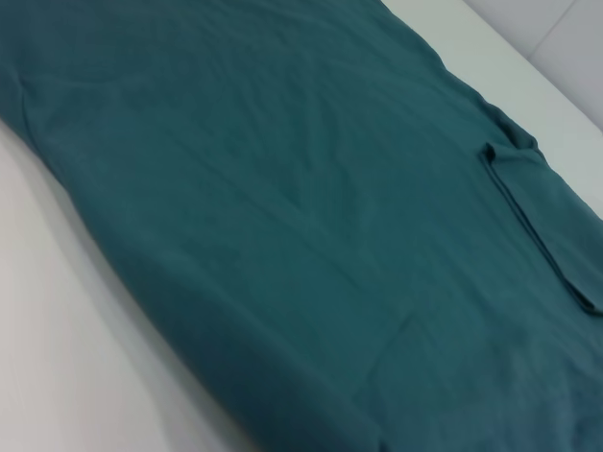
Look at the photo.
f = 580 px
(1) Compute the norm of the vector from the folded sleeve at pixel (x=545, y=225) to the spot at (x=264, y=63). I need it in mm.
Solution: About 256mm.
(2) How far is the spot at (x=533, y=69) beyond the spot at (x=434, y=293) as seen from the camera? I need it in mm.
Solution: Around 639mm deeper.
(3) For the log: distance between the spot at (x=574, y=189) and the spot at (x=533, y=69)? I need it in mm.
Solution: 427mm
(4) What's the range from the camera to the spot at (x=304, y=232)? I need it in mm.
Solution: The depth is 306mm.
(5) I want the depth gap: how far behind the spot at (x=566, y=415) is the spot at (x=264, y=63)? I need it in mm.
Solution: Looks like 127mm.
